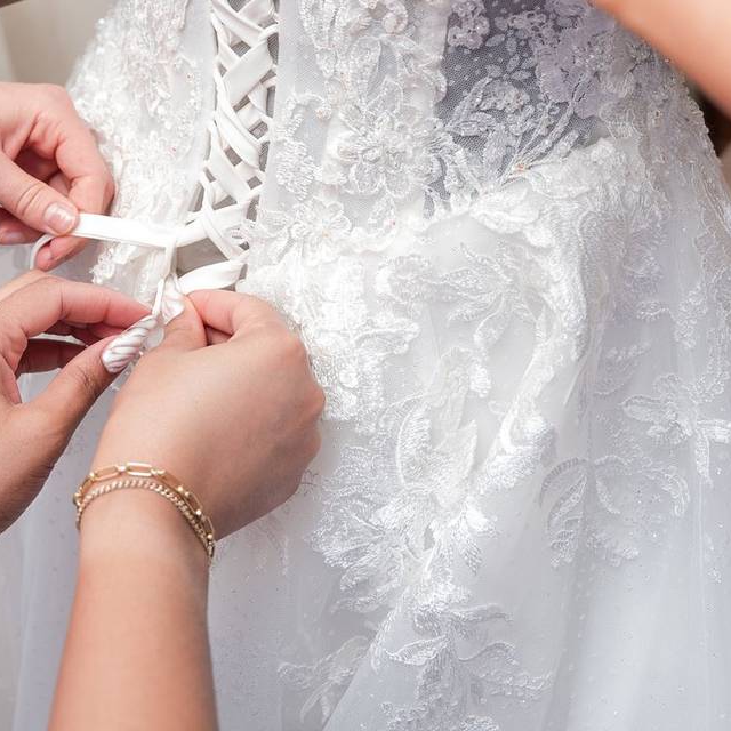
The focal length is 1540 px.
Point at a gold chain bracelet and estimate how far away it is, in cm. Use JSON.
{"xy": [153, 484], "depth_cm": 68.2}
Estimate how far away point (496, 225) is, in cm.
75.7
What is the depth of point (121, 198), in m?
0.86
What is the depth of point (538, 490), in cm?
76.0
